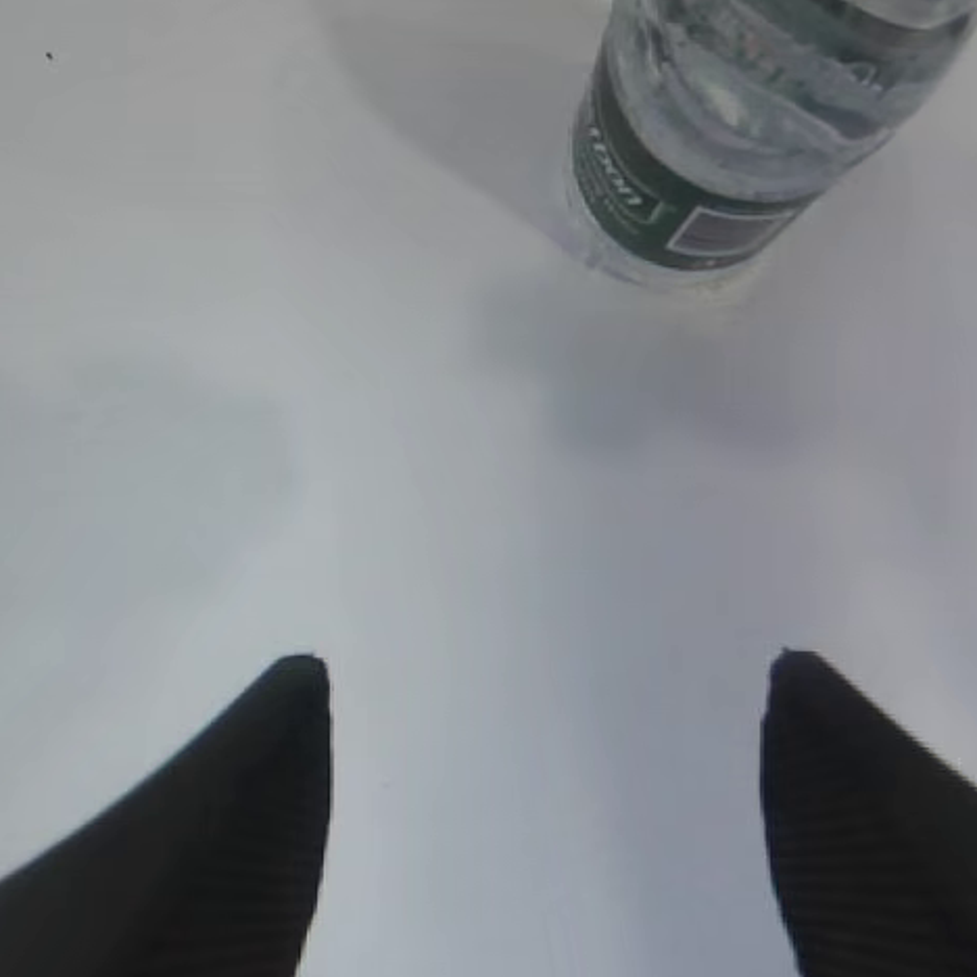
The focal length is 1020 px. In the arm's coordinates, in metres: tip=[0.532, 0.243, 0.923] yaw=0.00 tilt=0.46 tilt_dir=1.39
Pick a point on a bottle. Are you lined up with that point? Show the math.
Bottle: pixel (733, 103)
Spot straight below the gripper: (491, 625)
Offset right in the picture ≈ 0.034 m
Offset up in the picture ≈ 0.093 m
Picture right, in the arm's axes = (cos(yaw), sin(yaw)) = (cos(0.00), sin(0.00)) = (1.000, 0.000)
Picture up, in the arm's axes = (-sin(yaw), cos(yaw)) = (0.000, 1.000)
Move = offset right × picture right + offset up × picture up = 0.034 × (1.000, 0.000) + 0.093 × (0.000, 1.000) = (0.034, 0.093) m
New position = tip + move = (0.532, 0.243) + (0.034, 0.093) = (0.566, 0.336) m
Length of the move = √(0.034² + 0.093²) = 0.099 m
Lined up (within 0.02 m)? 0.099 ≥ 0.02, so no
